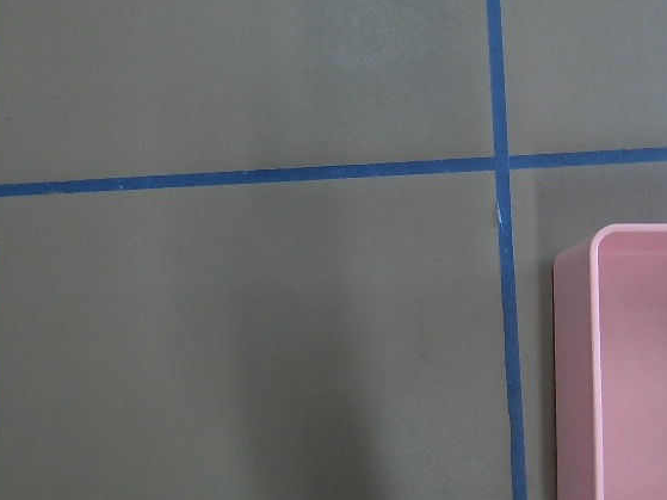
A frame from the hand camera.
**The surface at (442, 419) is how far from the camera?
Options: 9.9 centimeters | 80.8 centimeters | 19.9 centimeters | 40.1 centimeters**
40.1 centimeters

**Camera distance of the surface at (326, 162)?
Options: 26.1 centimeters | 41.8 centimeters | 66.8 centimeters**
41.8 centimeters

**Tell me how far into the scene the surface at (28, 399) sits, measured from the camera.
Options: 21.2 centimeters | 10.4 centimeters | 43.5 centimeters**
43.5 centimeters

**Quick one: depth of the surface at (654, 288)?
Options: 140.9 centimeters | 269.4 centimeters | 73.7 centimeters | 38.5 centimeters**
38.5 centimeters

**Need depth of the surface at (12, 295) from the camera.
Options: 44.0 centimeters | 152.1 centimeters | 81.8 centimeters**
44.0 centimeters

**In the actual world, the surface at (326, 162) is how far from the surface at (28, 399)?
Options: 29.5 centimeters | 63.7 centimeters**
29.5 centimeters

